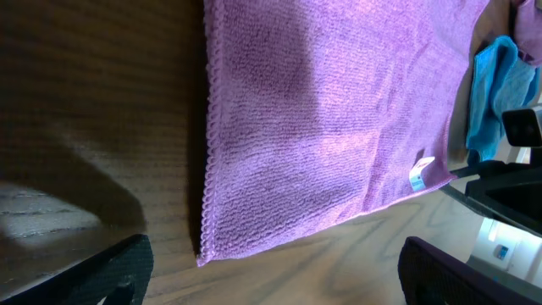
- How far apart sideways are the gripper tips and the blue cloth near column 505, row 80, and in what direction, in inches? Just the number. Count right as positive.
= 12
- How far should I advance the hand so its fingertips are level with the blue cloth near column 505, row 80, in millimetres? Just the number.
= 305
